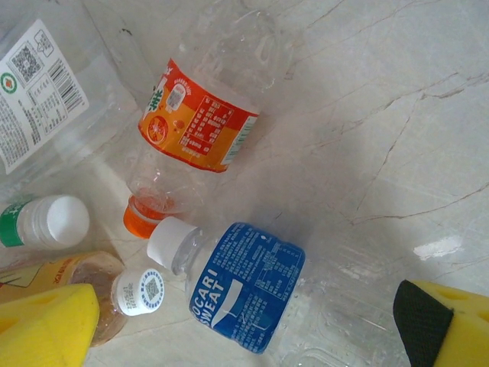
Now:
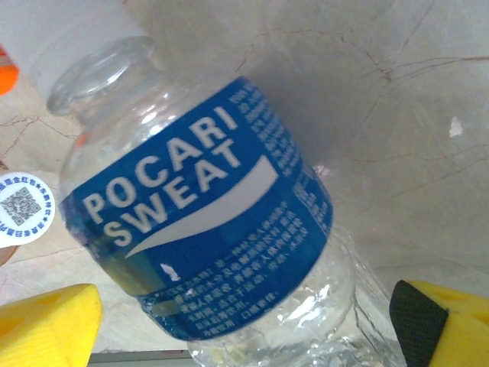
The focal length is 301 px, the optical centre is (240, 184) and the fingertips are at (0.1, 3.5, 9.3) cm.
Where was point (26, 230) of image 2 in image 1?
[152, 303]
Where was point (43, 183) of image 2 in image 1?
[160, 276]
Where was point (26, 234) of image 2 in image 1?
[152, 306]
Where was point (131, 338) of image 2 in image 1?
out of view
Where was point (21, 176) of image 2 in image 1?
[153, 271]
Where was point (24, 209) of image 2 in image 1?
[153, 291]
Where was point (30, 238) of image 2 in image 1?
[153, 309]
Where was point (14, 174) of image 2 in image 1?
[150, 269]
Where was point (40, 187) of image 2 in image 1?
[159, 278]
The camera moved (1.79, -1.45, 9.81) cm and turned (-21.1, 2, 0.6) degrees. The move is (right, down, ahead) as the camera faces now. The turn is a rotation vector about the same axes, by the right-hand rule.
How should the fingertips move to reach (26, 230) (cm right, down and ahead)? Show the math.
In image 1: (152, 303)
Lens distortion: small
Corrected for the turn = (152, 303) rotated by (21.1, -2, -0.6) degrees = (148, 188)
Shift in x = 148 - 26 = 122 px
Pixels from centre = 148 - 240 = -92 px
Depth = (focal length × move right - pixels from centre × move ahead) / shift = (301 × 1.79 - (-92) × 9.81) / 122 = (538.79 - (-902.52)) / 122 = 1441.31 / 122 = 11.8 cm
Right of the camera = (x - centre x) × depth / focal length = (26 - 240) × 11.8 / 301 = -8.4 cm
Down from the camera = (y - centre y) × depth / focal length = (230 - 184) × 11.8 / 301 = 1.8 cm
From the fingertips = (right, down, depth) - fingertips = (-8.4, 1.8, 11.8) - (0.1, 3.5, 9.3) = (-8.5, -1.7, 2.5) cm
Between the fingers? no
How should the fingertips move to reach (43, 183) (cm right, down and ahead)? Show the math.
In image 1: (160, 276)
Lens distortion: small
Corrected for the turn = (160, 276) rotated by (21.1, -2, -0.6) degrees = (153, 164)
Shift in x = 153 - 43 = 110 px
Pixels from centre = 153 - 240 = -87 px
Depth = (focal length × move right - pixels from centre × move ahead) / shift = (301 × 1.79 - (-87) × 9.81) / 110 = (538.79 - (-853.47)) / 110 = 1392.26 / 110 = 12.7 cm
Right of the camera ≈ -8.5 cm
Down from the camera ≈ 0.0 cm
From the fingertips = (right, down, depth) - fingertips = (-8.5, 0.0, 12.7) - (0.1, 3.5, 9.3) = (-8.6, -3.5, 3.4) cm
Between the fingers? no
